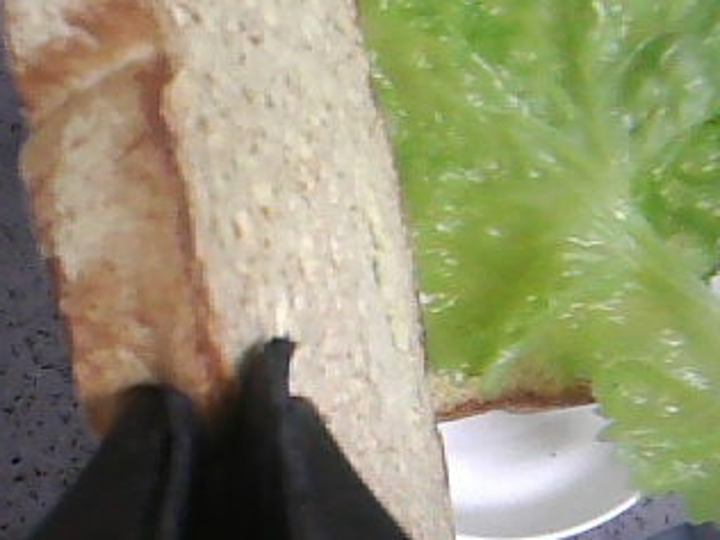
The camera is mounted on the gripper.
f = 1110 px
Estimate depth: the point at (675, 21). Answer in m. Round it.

0.25

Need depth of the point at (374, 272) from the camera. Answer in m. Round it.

0.16

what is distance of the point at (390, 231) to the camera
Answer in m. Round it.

0.17

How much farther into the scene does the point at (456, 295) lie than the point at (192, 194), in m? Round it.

0.14

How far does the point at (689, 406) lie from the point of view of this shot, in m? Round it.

0.25

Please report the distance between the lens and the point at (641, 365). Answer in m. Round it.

0.25

